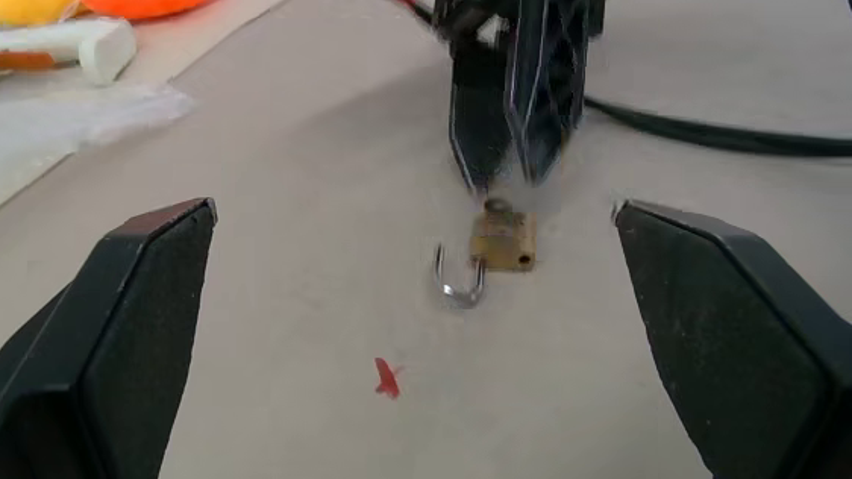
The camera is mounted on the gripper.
Query: Quick check: width of the small brass padlock at (504, 234) (centimeters)? Roughly is fine. Spell it out.
Result: two centimetres
Query: distance camera the small brass padlock at (504, 234)
(in centimeters) Roughly is fine. Spell it out.
Result: twenty-three centimetres
